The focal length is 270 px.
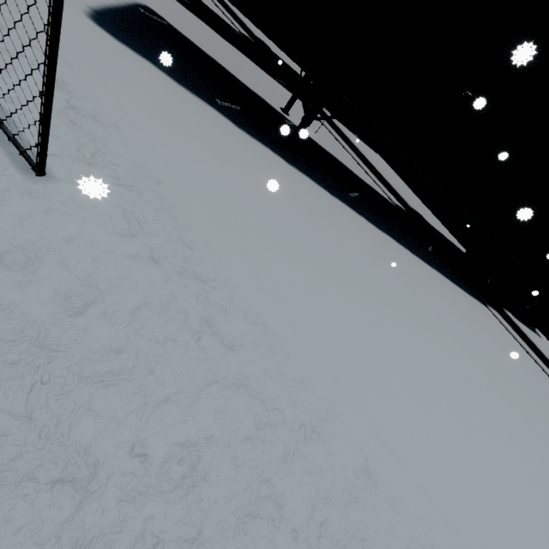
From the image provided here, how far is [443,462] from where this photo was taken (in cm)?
303

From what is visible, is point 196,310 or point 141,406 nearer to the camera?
point 141,406

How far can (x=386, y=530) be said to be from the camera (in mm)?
2023

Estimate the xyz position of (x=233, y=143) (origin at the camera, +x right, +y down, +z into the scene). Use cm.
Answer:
(-66, -211, 444)

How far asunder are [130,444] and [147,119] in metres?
3.49

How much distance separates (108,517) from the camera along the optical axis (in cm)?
120

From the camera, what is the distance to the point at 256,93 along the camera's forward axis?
22.7 feet

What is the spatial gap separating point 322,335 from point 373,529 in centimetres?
156

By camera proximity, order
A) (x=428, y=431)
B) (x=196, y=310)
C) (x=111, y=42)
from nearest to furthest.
(x=196, y=310) → (x=428, y=431) → (x=111, y=42)

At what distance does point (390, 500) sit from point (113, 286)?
271 cm

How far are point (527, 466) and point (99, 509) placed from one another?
229 inches

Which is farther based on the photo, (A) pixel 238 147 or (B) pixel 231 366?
(A) pixel 238 147

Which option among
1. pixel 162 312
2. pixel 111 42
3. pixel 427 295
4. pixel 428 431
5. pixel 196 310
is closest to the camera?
pixel 162 312

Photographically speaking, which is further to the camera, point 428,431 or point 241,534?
point 428,431

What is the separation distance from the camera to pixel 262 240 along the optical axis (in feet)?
11.0

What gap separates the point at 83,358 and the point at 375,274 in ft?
14.5

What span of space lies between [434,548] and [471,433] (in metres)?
1.97

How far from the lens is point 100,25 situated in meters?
4.04

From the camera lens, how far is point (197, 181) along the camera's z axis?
3244mm

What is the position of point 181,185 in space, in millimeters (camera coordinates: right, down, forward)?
(-1029, -982, 3035)

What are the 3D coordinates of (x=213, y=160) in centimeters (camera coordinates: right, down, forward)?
(-84, -155, 374)

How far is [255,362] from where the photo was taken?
2143 mm

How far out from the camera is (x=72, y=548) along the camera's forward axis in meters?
1.09
